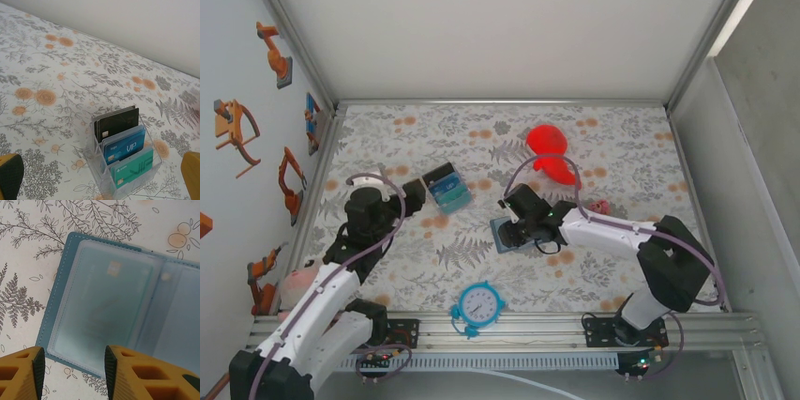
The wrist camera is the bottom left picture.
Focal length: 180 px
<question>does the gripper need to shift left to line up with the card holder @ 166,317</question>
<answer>no</answer>
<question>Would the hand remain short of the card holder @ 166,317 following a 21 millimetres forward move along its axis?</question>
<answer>yes</answer>
